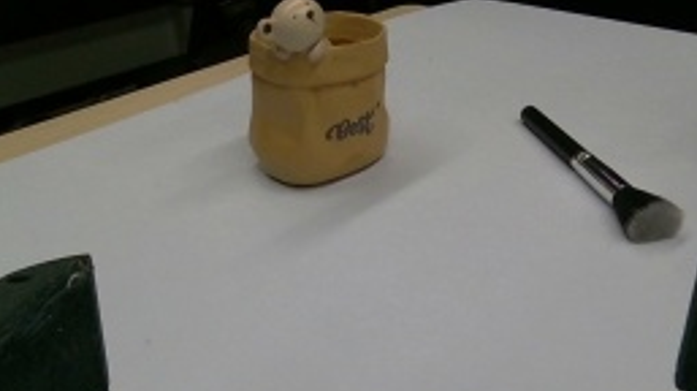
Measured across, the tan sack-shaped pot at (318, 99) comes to 3 inches.
